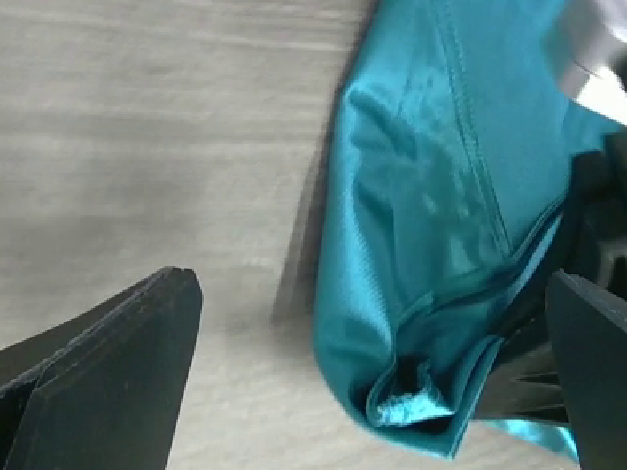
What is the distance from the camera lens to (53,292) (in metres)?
0.193

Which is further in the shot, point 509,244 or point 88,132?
point 509,244

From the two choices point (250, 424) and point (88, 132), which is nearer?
point (88, 132)

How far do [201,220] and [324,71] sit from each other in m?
0.070

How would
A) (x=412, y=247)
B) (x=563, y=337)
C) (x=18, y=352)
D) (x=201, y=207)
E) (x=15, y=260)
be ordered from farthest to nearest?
1. (x=412, y=247)
2. (x=201, y=207)
3. (x=15, y=260)
4. (x=563, y=337)
5. (x=18, y=352)

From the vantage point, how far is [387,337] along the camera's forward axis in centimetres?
23.1

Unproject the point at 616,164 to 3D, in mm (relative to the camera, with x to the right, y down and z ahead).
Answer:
(99, -23, 196)

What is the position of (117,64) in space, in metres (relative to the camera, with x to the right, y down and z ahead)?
(-0.058, -0.051, 0.194)

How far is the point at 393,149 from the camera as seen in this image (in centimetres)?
24.7

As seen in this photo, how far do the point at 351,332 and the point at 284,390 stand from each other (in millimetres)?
34

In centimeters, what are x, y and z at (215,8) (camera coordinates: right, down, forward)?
(-3.1, -7.4, 20.7)

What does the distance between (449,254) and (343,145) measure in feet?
0.232

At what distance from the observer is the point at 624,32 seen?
144mm

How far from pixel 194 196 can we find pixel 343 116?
0.204 ft

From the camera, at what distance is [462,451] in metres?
0.287

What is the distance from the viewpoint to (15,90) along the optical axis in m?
0.182

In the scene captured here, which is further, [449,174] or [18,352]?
[449,174]

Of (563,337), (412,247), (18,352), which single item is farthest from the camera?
(412,247)

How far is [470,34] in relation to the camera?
260 mm

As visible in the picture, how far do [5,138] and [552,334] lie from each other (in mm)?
154

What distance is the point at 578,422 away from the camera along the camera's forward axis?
0.124 metres

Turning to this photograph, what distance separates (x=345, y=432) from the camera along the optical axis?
0.826ft
